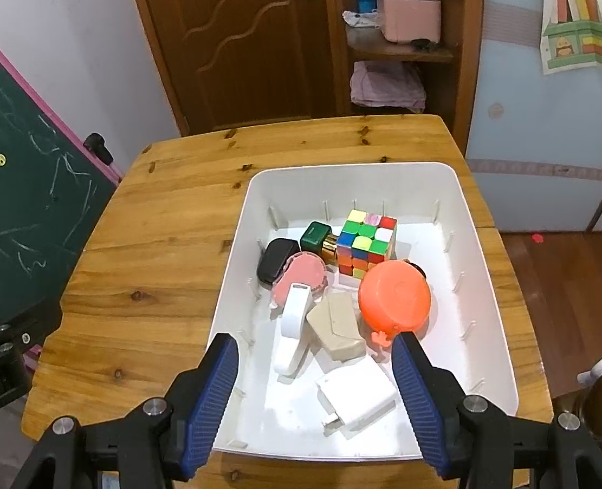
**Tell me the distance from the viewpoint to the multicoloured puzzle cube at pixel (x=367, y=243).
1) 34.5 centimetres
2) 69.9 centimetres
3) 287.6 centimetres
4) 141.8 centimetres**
1

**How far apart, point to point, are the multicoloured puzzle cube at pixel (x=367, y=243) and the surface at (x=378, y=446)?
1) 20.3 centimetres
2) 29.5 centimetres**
1

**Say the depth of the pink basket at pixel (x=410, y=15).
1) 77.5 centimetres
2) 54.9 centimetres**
1

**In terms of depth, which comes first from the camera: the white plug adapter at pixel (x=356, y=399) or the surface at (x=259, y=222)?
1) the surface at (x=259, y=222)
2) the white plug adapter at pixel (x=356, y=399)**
2

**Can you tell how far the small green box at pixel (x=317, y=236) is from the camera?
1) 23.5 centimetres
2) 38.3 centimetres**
2

